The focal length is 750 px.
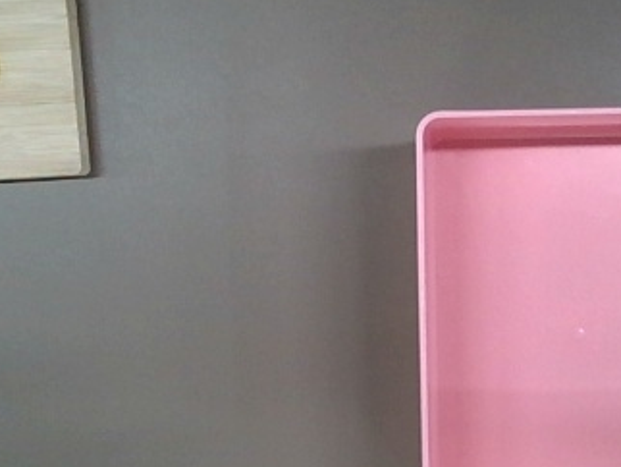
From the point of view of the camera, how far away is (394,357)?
1.861 feet

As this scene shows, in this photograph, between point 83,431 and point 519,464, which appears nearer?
point 519,464

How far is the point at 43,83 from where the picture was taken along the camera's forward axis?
22.81 inches

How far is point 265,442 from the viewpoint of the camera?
1.923ft

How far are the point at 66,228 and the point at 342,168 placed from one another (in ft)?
0.71

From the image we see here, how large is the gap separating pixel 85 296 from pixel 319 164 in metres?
0.21

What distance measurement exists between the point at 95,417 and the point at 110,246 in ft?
0.45

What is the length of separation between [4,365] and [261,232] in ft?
0.75

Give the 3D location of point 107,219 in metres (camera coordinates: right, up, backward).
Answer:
(-0.152, 0.010, -0.591)

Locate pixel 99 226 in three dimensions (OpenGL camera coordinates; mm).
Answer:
(-158, 4, -592)

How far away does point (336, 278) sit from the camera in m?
0.57

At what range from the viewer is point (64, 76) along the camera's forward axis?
0.58 metres

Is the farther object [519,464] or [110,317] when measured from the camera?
[110,317]

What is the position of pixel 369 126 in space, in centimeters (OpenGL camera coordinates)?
(4.5, 7.9, -55.8)

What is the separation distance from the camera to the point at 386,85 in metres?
0.55

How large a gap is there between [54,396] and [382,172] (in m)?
0.31

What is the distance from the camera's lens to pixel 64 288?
59.9cm

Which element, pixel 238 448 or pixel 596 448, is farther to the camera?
pixel 238 448

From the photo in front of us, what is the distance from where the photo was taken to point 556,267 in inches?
21.41

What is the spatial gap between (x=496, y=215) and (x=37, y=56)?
1.167 ft

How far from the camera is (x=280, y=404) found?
0.58 m
